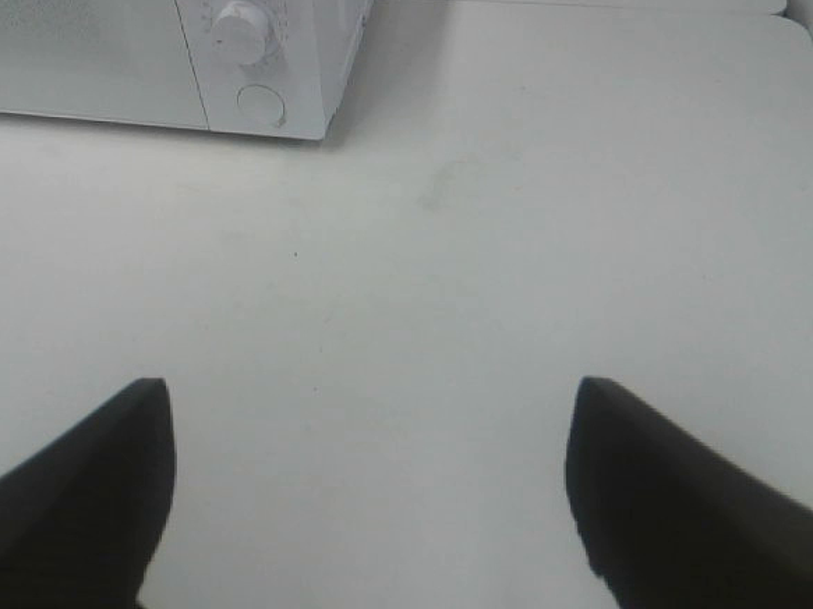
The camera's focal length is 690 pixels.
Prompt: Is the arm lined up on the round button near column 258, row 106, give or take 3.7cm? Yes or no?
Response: no

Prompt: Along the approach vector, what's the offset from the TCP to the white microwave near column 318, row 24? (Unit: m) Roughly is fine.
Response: around 0.39m

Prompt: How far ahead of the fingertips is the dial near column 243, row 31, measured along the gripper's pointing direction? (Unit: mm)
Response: around 373mm

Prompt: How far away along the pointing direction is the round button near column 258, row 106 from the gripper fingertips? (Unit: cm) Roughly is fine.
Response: around 42cm

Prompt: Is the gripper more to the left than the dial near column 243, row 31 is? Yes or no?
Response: no

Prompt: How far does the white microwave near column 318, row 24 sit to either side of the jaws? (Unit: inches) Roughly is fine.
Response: left by 1in

